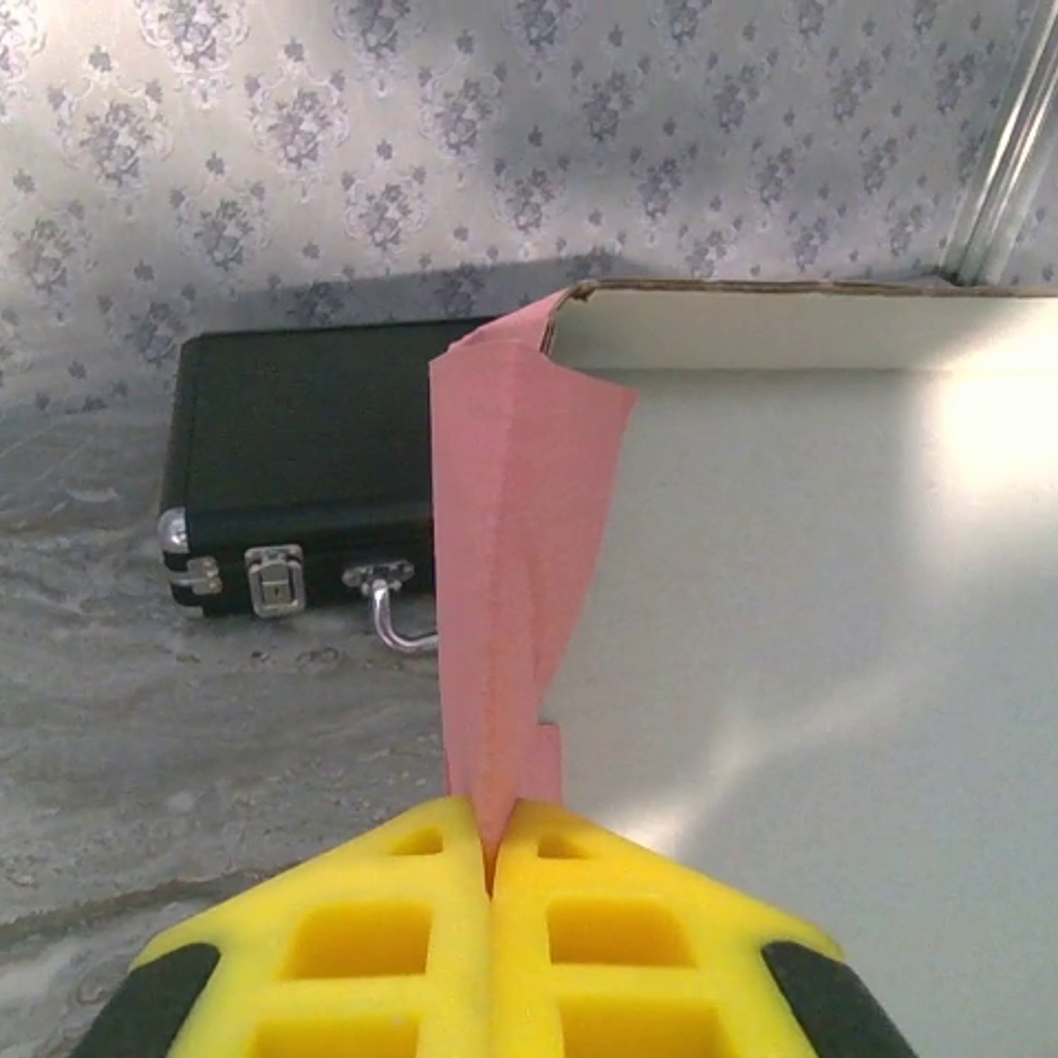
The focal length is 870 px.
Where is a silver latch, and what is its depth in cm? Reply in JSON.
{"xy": [274, 567], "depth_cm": 41.0}
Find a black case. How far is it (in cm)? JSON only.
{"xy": [298, 435], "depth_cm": 45.7}
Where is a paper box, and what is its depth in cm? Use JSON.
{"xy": [803, 560], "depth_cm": 11.8}
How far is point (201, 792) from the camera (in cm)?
36.2
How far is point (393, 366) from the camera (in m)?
0.518
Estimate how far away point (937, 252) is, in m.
0.866
